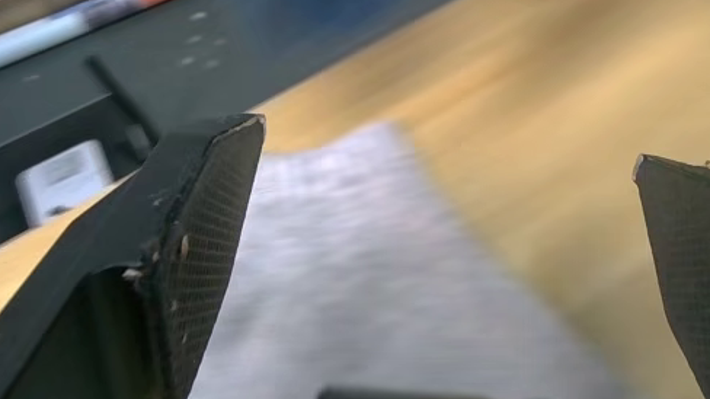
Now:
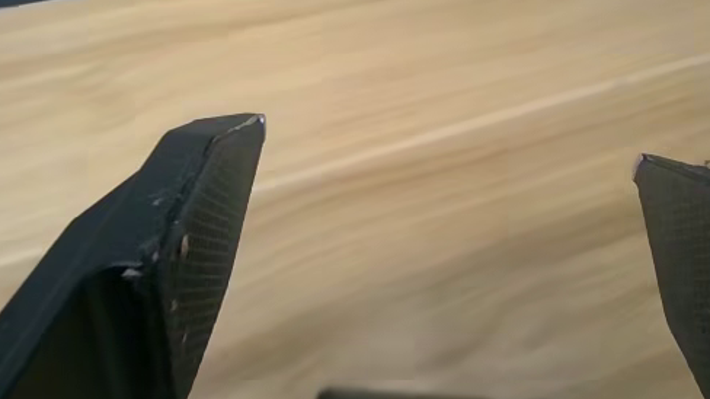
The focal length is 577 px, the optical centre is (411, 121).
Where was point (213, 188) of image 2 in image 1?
on the gripper
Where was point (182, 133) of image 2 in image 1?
on the gripper
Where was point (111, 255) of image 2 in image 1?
on the gripper
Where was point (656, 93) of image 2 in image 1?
out of view
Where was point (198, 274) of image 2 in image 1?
on the gripper
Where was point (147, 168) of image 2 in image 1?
on the gripper
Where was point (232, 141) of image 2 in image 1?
on the gripper
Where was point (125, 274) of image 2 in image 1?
on the gripper
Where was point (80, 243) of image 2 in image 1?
on the gripper
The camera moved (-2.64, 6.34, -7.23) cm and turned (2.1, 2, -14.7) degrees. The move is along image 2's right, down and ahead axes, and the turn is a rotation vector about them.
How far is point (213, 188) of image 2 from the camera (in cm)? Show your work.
Match in image 1: it moves with the camera, so can't triangulate
Depth by eye ≈ 7.7 cm
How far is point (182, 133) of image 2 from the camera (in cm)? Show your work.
Match in image 1: it moves with the camera, so can't triangulate
Depth by eye ≈ 8.4 cm
